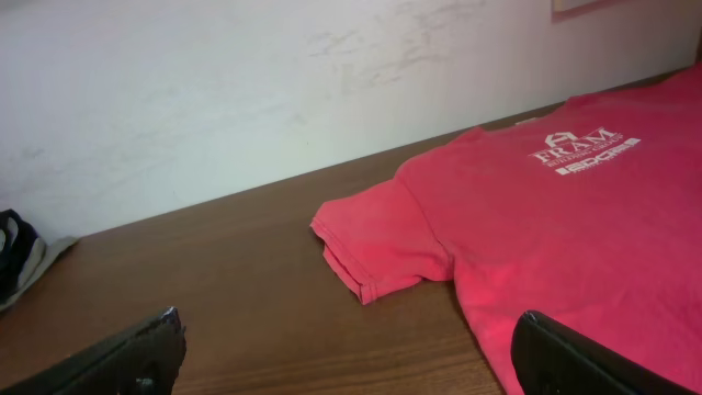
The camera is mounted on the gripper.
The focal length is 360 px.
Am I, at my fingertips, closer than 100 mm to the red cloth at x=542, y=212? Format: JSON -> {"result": false}
